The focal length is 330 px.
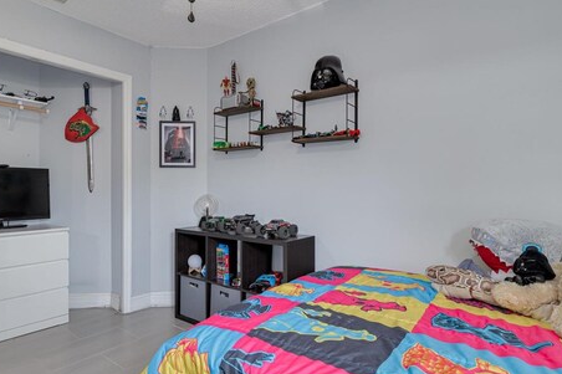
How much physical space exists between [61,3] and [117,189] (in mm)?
1596

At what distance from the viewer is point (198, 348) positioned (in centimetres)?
110

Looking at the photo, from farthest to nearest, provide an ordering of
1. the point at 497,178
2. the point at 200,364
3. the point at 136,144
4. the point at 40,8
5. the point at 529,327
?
the point at 136,144 > the point at 40,8 > the point at 497,178 > the point at 529,327 > the point at 200,364

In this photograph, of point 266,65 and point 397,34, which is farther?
point 266,65

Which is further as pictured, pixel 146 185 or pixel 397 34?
pixel 146 185

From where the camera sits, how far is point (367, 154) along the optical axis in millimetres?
2461

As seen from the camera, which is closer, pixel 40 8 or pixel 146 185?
pixel 40 8

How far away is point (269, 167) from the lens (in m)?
2.95

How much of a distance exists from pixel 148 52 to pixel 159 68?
188 mm

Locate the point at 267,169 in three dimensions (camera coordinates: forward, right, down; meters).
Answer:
(2.95, -0.13, -0.15)

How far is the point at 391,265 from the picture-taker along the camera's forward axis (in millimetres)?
2343

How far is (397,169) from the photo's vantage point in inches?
92.4

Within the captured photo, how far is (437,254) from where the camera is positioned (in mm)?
2190

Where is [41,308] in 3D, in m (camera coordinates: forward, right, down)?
(2.50, -1.99, 1.01)

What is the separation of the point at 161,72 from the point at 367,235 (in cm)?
251

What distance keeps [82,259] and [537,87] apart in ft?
12.4

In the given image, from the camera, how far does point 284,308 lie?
1393 millimetres

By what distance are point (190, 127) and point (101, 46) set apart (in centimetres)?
107

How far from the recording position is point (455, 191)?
2155 millimetres

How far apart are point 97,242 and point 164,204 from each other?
788 mm

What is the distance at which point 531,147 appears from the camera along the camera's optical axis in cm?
197

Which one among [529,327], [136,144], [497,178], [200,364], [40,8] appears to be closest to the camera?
[200,364]

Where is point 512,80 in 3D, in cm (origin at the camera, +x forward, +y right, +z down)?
(202, 125, -59)
